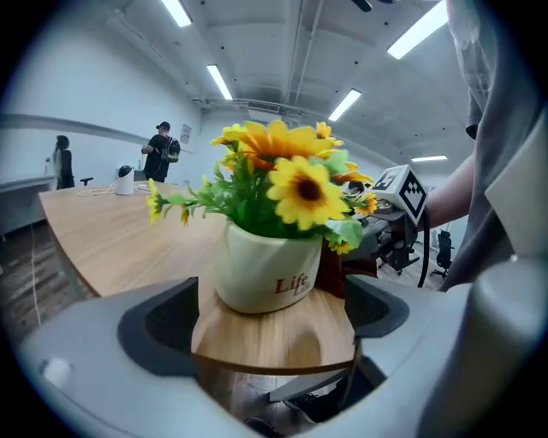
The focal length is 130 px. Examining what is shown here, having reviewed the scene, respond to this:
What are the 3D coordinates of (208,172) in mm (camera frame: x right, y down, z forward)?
(-2282, -1522, 4093)

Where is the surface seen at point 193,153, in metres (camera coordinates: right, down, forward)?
(-2.864, -2.238, 3.924)

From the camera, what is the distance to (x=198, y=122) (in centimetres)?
351.8

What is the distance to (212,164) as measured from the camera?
4.04m

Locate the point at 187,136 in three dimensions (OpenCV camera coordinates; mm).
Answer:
(-2776, -2547, 3276)

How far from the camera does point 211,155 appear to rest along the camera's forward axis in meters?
3.96

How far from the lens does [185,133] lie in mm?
3165

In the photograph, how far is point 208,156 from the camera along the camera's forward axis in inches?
156.46

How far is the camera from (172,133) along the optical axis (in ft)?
8.74

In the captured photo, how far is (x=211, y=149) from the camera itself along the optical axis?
391.9cm

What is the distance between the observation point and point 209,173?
13.455 feet

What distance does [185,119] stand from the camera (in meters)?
2.89
